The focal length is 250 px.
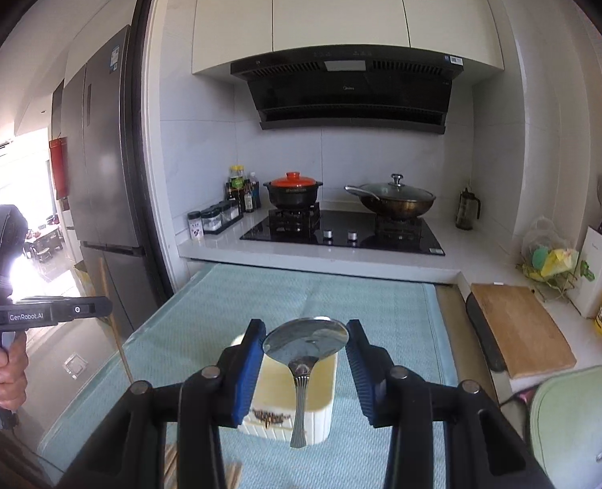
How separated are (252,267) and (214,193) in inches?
20.40

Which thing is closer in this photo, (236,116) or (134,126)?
(134,126)

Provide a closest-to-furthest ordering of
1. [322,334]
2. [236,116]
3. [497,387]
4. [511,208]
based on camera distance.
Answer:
1. [322,334]
2. [497,387]
3. [511,208]
4. [236,116]

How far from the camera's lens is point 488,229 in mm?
815

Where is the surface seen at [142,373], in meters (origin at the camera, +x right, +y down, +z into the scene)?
(-0.355, 0.279, 0.407)

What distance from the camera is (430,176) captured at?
3.557 ft

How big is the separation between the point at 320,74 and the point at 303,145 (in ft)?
1.342

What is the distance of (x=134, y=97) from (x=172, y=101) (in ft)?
0.539

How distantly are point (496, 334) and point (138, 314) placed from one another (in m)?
1.552

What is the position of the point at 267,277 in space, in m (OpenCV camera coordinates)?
(-0.107, 0.105, 0.772)

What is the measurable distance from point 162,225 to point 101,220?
0.521 m

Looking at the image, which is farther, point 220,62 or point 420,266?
point 220,62

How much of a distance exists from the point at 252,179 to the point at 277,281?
0.729 meters

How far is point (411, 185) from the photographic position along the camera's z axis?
1130mm

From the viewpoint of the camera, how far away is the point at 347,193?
4.069 ft

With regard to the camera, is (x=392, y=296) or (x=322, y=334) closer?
(x=322, y=334)

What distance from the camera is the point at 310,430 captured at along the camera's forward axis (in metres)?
0.268

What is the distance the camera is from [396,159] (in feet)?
3.634

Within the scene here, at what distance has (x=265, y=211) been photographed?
126.5 cm

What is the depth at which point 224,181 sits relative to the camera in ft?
3.984

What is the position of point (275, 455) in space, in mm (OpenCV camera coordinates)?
(-40, 321, 274)

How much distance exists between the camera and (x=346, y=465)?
0.253 m

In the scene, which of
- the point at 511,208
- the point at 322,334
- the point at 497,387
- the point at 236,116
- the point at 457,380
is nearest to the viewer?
the point at 322,334
